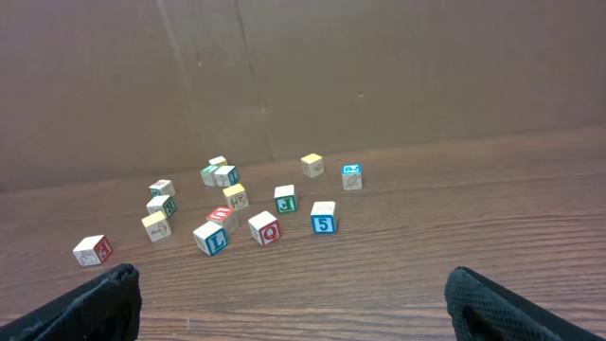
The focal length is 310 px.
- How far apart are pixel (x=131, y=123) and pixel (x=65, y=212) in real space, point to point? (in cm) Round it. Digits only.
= 22
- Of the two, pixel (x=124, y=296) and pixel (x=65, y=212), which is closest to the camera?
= pixel (x=124, y=296)
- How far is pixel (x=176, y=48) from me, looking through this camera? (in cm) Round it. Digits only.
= 58
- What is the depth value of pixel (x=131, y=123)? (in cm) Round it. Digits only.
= 67
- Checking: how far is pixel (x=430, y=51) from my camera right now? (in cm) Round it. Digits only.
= 52
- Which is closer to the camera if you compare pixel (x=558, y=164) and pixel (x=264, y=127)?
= pixel (x=558, y=164)
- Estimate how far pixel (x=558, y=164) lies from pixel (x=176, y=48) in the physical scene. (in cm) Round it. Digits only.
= 67
